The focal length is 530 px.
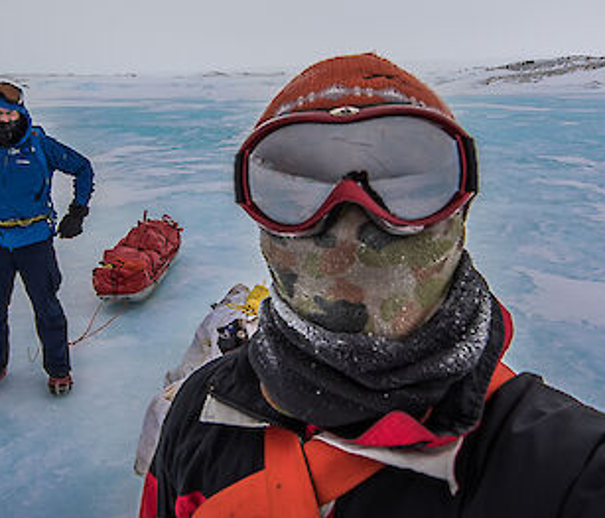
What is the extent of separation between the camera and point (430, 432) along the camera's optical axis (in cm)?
84

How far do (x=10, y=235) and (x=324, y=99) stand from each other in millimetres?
2399

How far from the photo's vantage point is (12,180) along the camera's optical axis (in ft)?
8.76

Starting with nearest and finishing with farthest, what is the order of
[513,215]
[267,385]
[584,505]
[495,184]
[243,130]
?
[584,505], [267,385], [513,215], [495,184], [243,130]

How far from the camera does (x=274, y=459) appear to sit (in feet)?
3.00

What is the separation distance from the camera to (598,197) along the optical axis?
300 inches

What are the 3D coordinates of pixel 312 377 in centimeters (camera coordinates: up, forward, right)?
(-19, 93, 1)

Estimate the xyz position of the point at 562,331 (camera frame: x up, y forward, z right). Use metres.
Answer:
(-0.47, 4.00, 1.74)

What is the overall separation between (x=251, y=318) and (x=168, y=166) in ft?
25.2

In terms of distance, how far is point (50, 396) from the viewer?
302cm

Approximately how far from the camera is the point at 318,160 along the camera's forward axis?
1.04 metres

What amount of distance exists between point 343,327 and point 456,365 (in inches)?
7.4

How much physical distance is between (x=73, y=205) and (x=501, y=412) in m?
2.97

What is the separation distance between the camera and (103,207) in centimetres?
701

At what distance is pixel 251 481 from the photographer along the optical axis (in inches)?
36.3

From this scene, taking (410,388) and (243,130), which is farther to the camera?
(243,130)

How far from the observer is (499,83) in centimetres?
3588

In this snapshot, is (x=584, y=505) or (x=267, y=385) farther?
(x=267, y=385)

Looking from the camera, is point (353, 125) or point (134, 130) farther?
point (134, 130)

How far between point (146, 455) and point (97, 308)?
2116 mm

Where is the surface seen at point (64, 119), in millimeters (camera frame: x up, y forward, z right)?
(5279, 18505, -9007)

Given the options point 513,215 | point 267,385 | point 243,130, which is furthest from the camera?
point 243,130

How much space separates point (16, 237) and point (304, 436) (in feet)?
8.04
